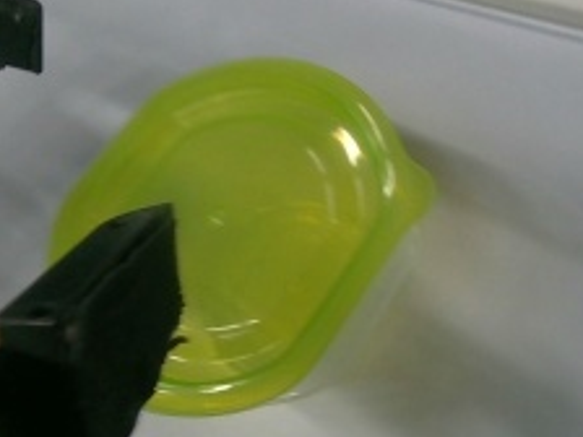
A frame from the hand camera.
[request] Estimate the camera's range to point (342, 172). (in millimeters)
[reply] Roughly 151 millimetres from the viewpoint.
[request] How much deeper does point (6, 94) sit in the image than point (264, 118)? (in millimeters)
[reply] My estimate is 166 millimetres.
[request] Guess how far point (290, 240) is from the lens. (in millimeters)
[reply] Looks like 149 millimetres.
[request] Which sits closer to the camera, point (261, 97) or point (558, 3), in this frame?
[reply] Going with point (261, 97).
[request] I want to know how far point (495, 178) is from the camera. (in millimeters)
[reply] I'd estimate 195 millimetres.
